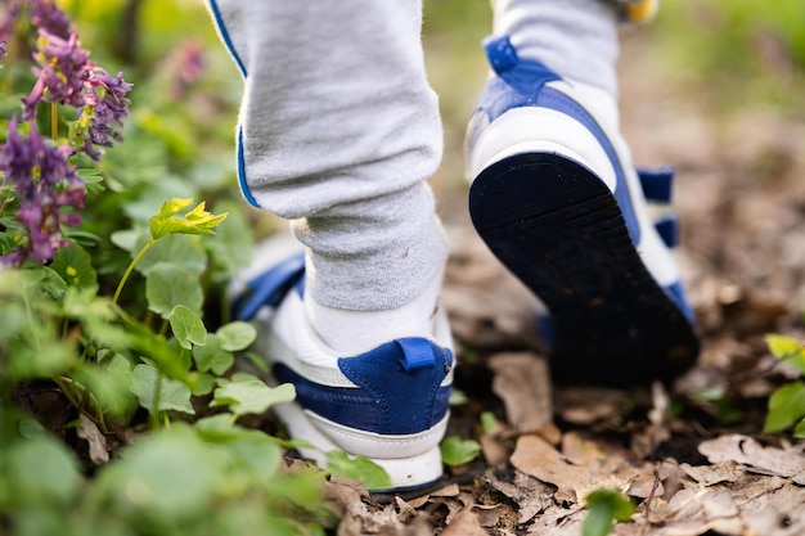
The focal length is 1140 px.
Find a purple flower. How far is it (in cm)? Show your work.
Pixel: (58, 72)
Edge pixels: (30, 120), (71, 34)
Size in the image = √((71 − 30)² + (120 − 34)²) = 95 px
Actual size ≈ 3.2 cm
Depth = focal length × actual size ÷ size in the image = 1140 × 3.2 ÷ 95 = 38.4 cm
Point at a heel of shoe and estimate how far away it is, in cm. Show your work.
Pixel: (394, 467)
Edge pixels: (274, 413), (441, 472)
Size in the image = √((441 − 274)² + (472 − 413)²) = 177 px
Actual size ≈ 6.6 cm
Depth = focal length × actual size ÷ size in the image = 1140 × 6.6 ÷ 177 = 42.5 cm
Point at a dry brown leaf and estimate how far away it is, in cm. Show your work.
Pixel: (583, 468)
Edge pixels: (512, 454), (661, 486)
Size in the image = √((661 − 512)² + (486 − 454)²) = 152 px
Actual size ≈ 5.9 cm
Depth = focal length × actual size ÷ size in the image = 1140 × 5.9 ÷ 152 = 44.2 cm
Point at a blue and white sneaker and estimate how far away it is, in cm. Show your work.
Pixel: (575, 225)
Edge pixels: (485, 43), (652, 377)
Size in the image = √((652 − 485)² + (377 − 43)²) = 373 px
Actual size ≈ 14.2 cm
Depth = focal length × actual size ÷ size in the image = 1140 × 14.2 ÷ 373 = 43.4 cm
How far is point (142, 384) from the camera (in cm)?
38.2
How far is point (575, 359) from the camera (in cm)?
51.3
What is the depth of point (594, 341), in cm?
49.7
